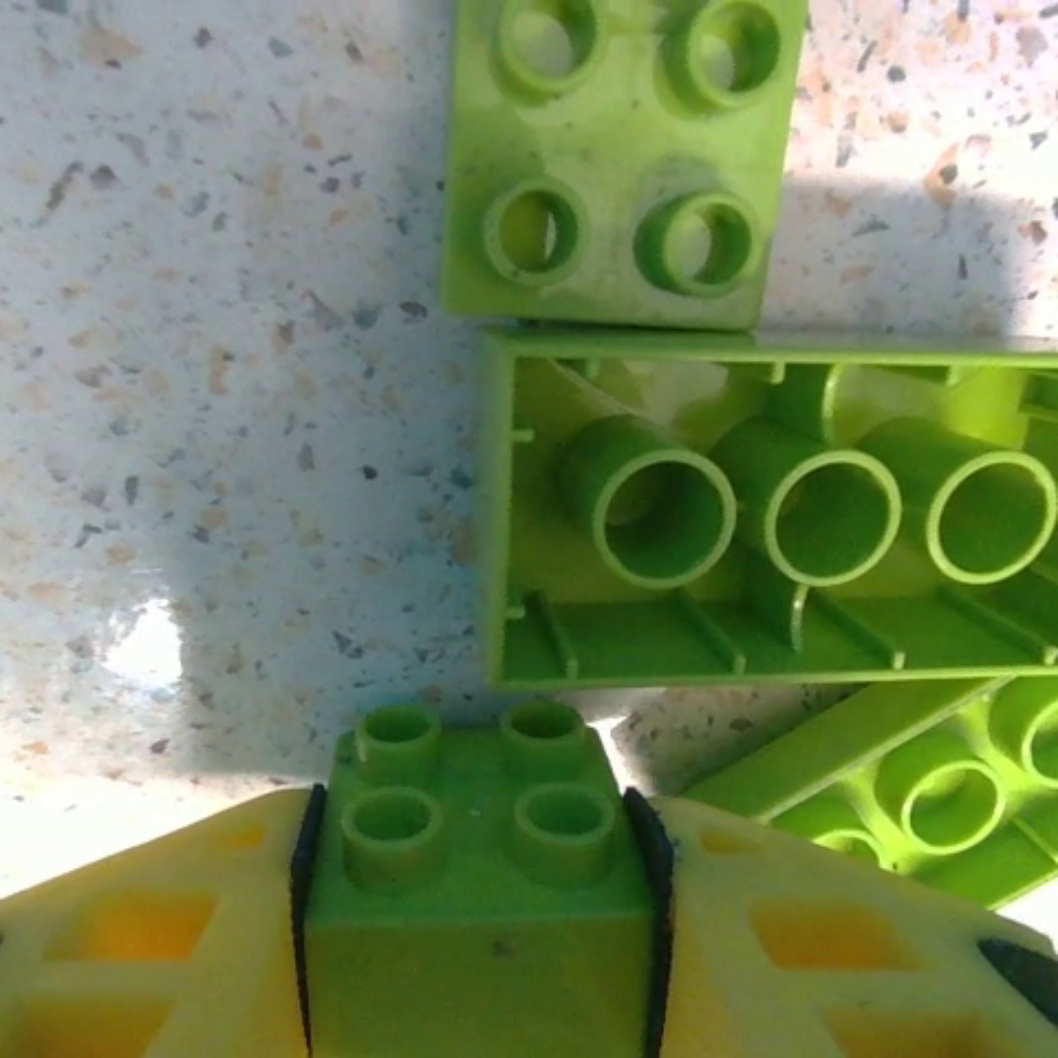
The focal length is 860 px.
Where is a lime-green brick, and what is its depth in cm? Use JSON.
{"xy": [620, 126], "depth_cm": 7.7}
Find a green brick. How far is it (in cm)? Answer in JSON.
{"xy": [719, 508], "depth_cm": 7.6}
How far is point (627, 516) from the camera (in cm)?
8.7
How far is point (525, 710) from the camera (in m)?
0.09
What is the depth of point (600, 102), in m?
0.08
